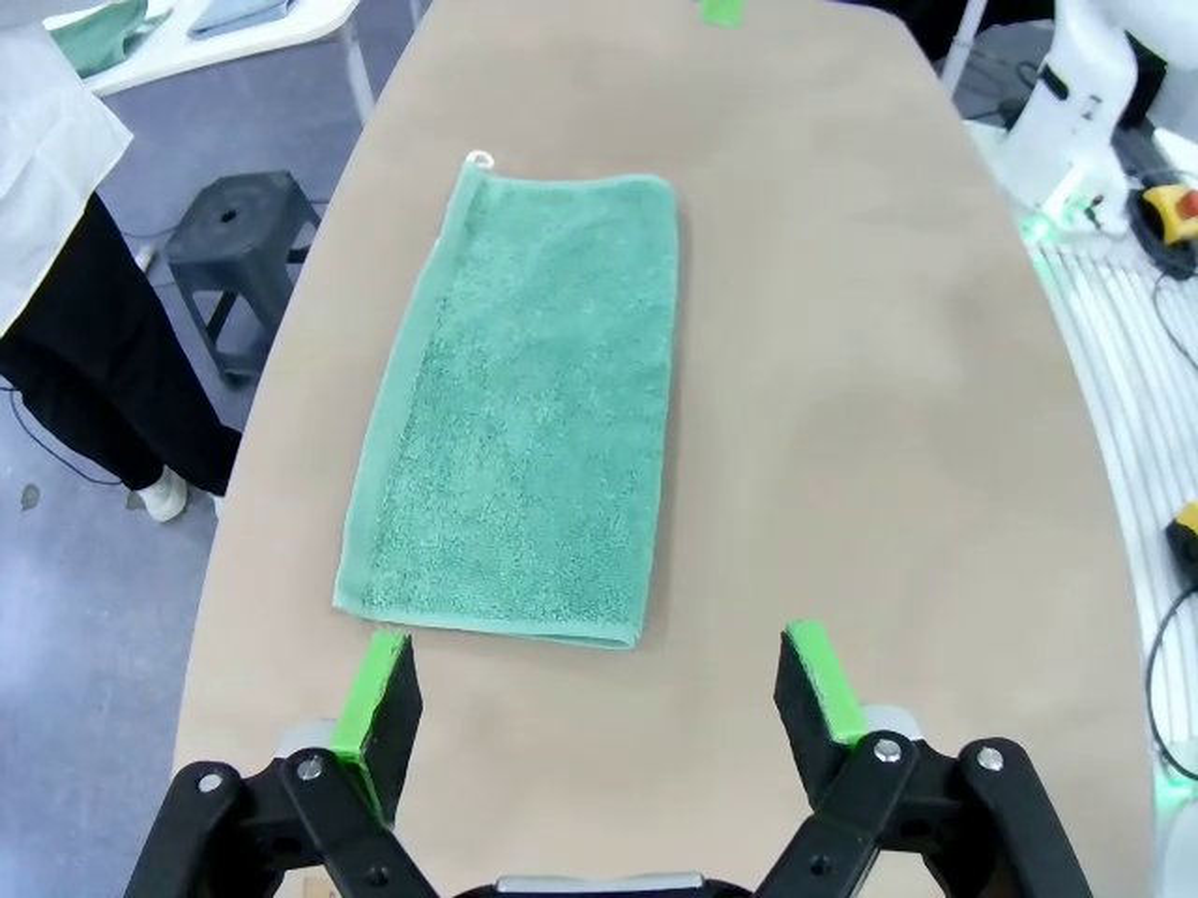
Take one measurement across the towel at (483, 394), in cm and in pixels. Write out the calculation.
Physical span: about 18.4 cm
Edges: (382, 382), (666, 417)
Span in the image = sqrt((666 - 382)^2 + (417 - 382)^2) = 286 px
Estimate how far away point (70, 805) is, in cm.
103.5
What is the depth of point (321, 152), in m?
1.92
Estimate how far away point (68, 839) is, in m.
1.00
